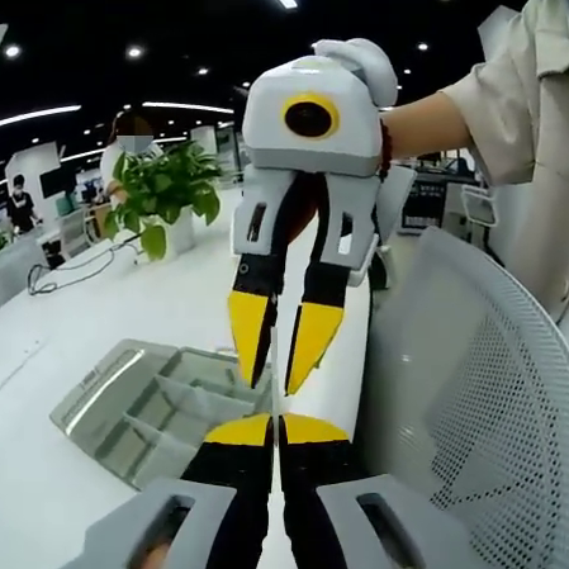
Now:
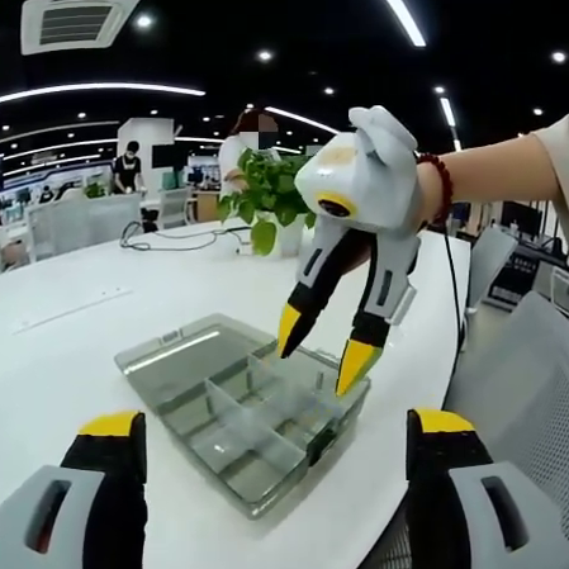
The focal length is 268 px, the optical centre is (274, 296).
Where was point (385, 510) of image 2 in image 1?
hidden
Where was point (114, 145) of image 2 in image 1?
[5, 186]
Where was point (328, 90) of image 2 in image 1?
[202, 71]
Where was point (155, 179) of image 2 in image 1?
[49, 209]
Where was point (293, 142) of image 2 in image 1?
[176, 130]
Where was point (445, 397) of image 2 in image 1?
[367, 353]
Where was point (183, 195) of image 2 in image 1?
[79, 217]
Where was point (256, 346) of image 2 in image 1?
[163, 363]
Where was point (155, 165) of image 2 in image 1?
[46, 194]
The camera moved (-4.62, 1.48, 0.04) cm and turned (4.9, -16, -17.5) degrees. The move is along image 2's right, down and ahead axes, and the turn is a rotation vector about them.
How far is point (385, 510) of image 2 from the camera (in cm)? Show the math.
In image 1: hidden, so can't triangulate
Depth by eye ≈ 14.8 cm
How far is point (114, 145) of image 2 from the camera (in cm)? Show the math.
In image 1: (5, 186)
Lens distortion: too large to triangulate
Depth by eye ≈ 468.4 cm
